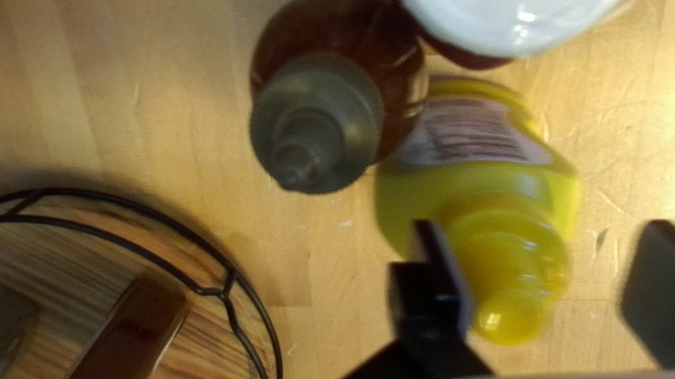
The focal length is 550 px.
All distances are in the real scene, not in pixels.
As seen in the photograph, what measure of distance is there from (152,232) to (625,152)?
24.6cm

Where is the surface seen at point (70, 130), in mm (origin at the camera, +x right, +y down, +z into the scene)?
(-148, -33, 302)

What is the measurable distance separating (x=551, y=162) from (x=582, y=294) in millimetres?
163

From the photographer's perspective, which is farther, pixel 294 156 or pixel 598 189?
pixel 598 189

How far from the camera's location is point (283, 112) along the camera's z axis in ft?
0.412

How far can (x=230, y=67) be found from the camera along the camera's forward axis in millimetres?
280

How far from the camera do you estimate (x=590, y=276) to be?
1.012ft

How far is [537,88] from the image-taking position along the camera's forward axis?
0.271 metres

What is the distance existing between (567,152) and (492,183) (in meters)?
0.135

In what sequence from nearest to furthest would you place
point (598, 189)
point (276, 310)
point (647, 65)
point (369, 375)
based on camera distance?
1. point (369, 375)
2. point (647, 65)
3. point (598, 189)
4. point (276, 310)

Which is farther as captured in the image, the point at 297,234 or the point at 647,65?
the point at 297,234

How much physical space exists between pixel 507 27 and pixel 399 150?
8.1 cm

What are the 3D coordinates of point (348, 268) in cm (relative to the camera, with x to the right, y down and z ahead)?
(0.6, 4.6, 32.2)

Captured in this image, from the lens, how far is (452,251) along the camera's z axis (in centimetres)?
14.8

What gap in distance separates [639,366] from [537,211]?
234 mm

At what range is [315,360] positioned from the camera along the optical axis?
0.352 m

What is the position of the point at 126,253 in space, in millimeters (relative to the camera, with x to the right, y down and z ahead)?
(-117, 36, 302)

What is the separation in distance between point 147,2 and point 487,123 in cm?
17.3

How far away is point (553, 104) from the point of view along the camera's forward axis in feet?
0.896

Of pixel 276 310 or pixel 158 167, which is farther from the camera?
pixel 276 310

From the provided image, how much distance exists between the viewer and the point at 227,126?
29.3 cm

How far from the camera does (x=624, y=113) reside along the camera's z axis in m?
0.272

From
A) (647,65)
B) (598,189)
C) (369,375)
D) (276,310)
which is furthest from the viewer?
(276,310)
